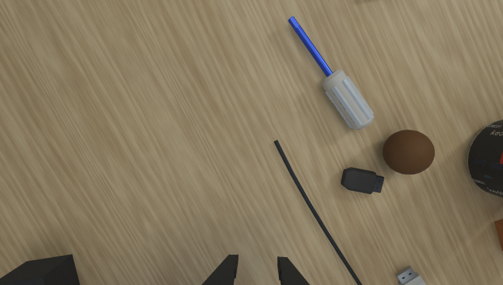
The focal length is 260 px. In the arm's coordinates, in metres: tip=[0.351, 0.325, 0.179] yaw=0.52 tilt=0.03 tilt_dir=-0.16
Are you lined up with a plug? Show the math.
Plug: at (362, 180)
Spot straight below the gripper: (256, 205)
Offset right in the picture ≈ 0.096 m
Offset up in the picture ≈ 0.031 m
Picture right, in the arm's axes = (cos(yaw), sin(yaw)) = (cos(0.52), sin(0.52)) = (0.868, 0.497)
Picture up, in the arm's axes = (-sin(yaw), cos(yaw)) = (-0.497, 0.868)
Move = offset right × picture right + offset up × picture up = 0.096 × (0.868, 0.497) + 0.031 × (-0.497, 0.868) = (0.068, 0.075) m
Goal = tip + move = (0.351, 0.325) + (0.068, 0.075) = (0.419, 0.400) m
Distance to move = √(0.068² + 0.075²) = 0.101 m
Lined up (within 0.02 m)? 0.101 ≥ 0.02, so no
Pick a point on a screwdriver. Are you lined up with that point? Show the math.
Screwdriver: at (338, 87)
Spot straight below the gripper: (256, 205)
Offset right in the picture ≈ 0.067 m
Offset up in the picture ≈ 0.115 m
Picture right, in the arm's axes = (cos(yaw), sin(yaw)) = (cos(0.52), sin(0.52)) = (0.868, 0.497)
Picture up, in the arm's axes = (-sin(yaw), cos(yaw)) = (-0.497, 0.868)
Move = offset right × picture right + offset up × picture up = 0.067 × (0.868, 0.497) + 0.115 × (-0.497, 0.868) = (0.001, 0.133) m
Goal = tip + move = (0.351, 0.325) + (0.001, 0.133) = (0.352, 0.458) m
Distance to move = √(0.001² + 0.133²) = 0.133 m
Lined up (within 0.02 m)? 0.133 ≥ 0.02, so no
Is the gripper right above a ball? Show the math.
Ball: at (408, 152)
Spot straight below the gripper: (256, 205)
Offset right in the picture ≈ 0.122 m
Offset up in the picture ≈ 0.063 m
Picture right, in the arm's axes = (cos(yaw), sin(yaw)) = (cos(0.52), sin(0.52)) = (0.868, 0.497)
Picture up, in the arm's axes = (-sin(yaw), cos(yaw)) = (-0.497, 0.868)
Move = offset right × picture right + offset up × picture up = 0.122 × (0.868, 0.497) + 0.063 × (-0.497, 0.868) = (0.075, 0.115) m
Goal = tip + move = (0.351, 0.325) + (0.075, 0.115) = (0.426, 0.440) m
Distance to move = √(0.075² + 0.115²) = 0.137 m
Lined up (within 0.02 m)? 0.137 ≥ 0.02, so no
